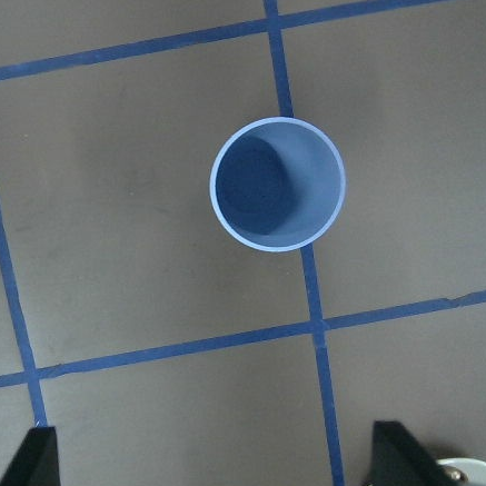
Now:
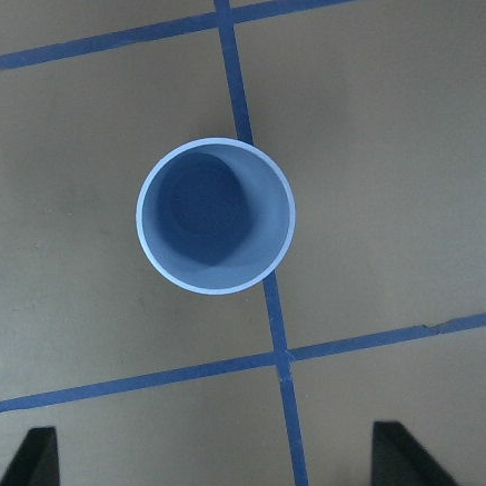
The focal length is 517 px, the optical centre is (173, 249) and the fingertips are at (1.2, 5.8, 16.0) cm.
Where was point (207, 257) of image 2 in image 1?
[258, 229]
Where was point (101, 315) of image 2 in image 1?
[156, 286]
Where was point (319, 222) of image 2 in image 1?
[353, 204]
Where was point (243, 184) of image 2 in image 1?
[288, 166]
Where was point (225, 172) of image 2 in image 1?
[273, 157]
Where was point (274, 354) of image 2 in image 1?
[310, 323]
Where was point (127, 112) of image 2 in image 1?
[186, 104]
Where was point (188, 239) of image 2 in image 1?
[240, 216]
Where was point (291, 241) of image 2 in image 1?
[340, 209]
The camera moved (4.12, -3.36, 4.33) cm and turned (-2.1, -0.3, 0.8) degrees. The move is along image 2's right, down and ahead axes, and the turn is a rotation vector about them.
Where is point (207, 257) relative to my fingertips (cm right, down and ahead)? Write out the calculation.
Match in image 1: (258, 229)
Lens distortion: small
With the camera's turn undone = (258, 229) rotated by (2.1, 0.3, -0.8) degrees = (261, 209)
Disparity in x = 261 - 207 = 54 px
Pixels from centre = 261 - 173 = 88 px
Depth = (focal length * move right - pixels from centre * move ahead) / disparity = (517 * 4.12 - 88 * 4.33) / 54 = (2130.04 - 381.04) / 54 = 1749 / 54 = 32.4 cm
Right of the camera = (x - centre x) * depth / focal length = (207 - 173) * 32.4 / 517 = 2.1 cm
Down from the camera = (y - centre y) * depth / focal length = (257 - 249) * 32.4 / 517 = 0.5 cm
From the fingertips = (right, down, depth) - fingertips = (2.1, 0.5, 32.4) - (1.2, 5.8, 16.0) = (0.9, -5.3, 16.4) cm
Between the fingers? no
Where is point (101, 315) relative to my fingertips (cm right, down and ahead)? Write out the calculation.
Match in image 1: (156, 286)
Lens distortion: small
With the camera's turn undone = (156, 286) rotated by (2.1, 0.3, -0.8) degrees = (159, 267)
Disparity in x = 159 - 101 = 58 px
Pixels from centre = 159 - 173 = -14 px
Depth = (focal length * move right - pixels from centre * move ahead) / disparity = (517 * 4.12 - (-14) * 4.33) / 58 = (2130.04 - (-60.62)) / 58 = 2190.66 / 58 = 37.8 cm
Right of the camera = (x - centre x) * depth / focal length = (101 - 173) * 37.8 / 517 = -5.3 cm
Down from the camera = (y - centre y) * depth / focal length = (315 - 249) * 37.8 / 517 = 4.8 cm
From the fingertips = (right, down, depth) - fingertips = (-5.3, 4.8, 37.8) - (1.2, 5.8, 16.0) = (-6.5, -1.0, 21.8) cm
Between the fingers? no
